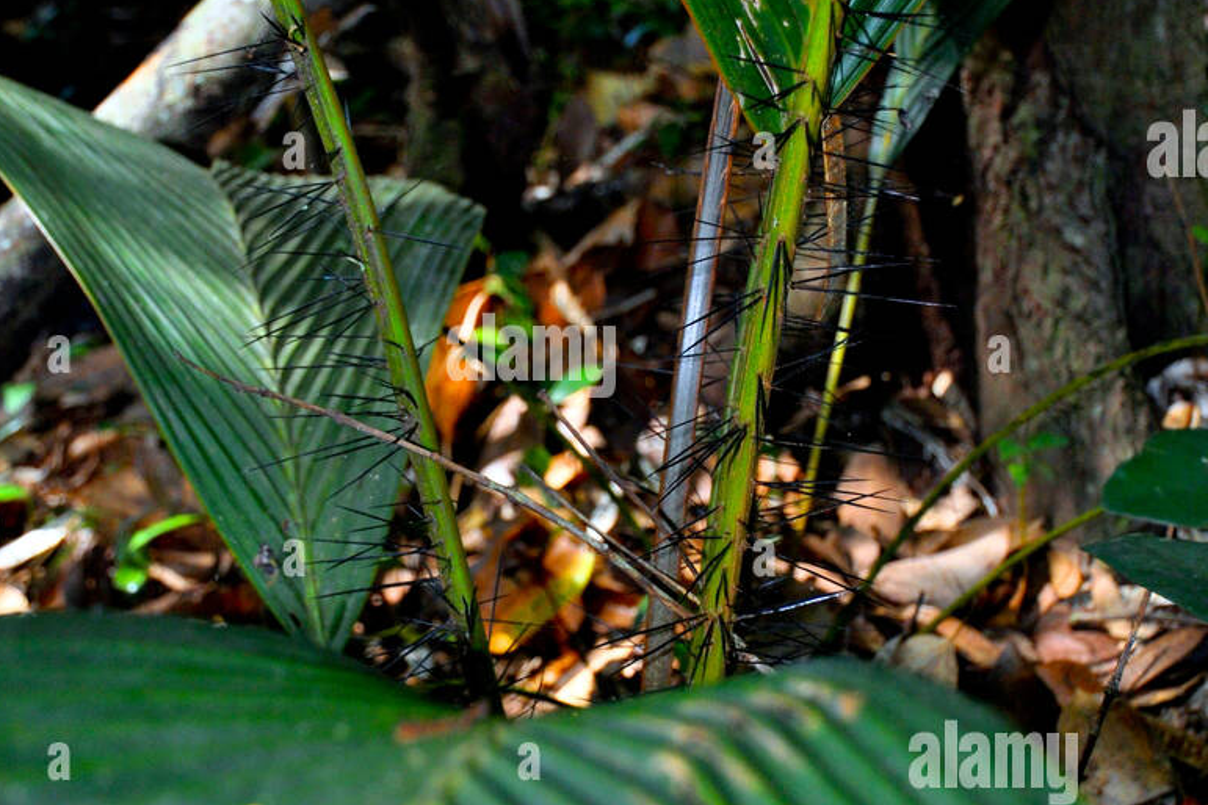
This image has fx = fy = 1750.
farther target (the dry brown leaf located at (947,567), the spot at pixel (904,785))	dry brown leaf located at (947,567)
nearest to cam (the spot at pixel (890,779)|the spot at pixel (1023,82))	spot at pixel (890,779)
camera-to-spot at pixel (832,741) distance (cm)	57
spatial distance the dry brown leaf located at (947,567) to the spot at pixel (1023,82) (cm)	37
